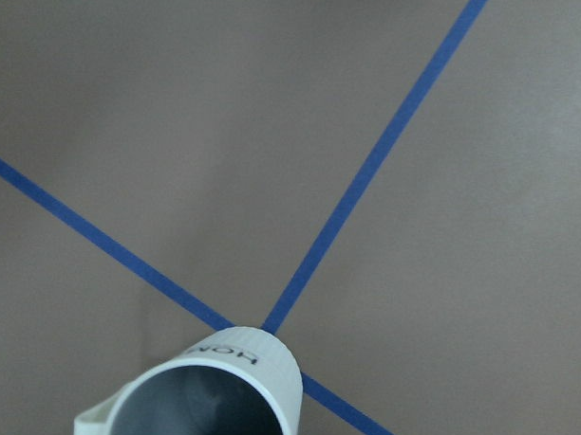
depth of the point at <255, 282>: 0.29 m
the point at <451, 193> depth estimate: 0.28 m
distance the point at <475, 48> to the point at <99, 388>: 0.33 m
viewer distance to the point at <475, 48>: 0.28 m
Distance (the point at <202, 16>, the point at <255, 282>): 0.19 m
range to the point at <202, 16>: 0.30 m
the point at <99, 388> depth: 0.29 m
